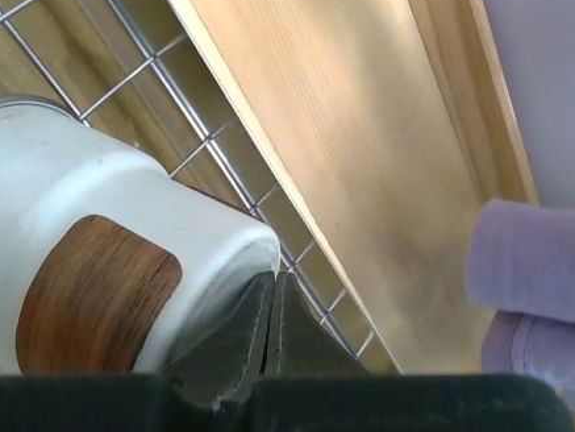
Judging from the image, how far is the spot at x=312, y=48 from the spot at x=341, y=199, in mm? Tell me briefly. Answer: Somewhere around 97 mm.
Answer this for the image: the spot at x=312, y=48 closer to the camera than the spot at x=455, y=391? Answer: No
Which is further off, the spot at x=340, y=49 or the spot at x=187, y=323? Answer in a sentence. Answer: The spot at x=340, y=49, it's more distant.
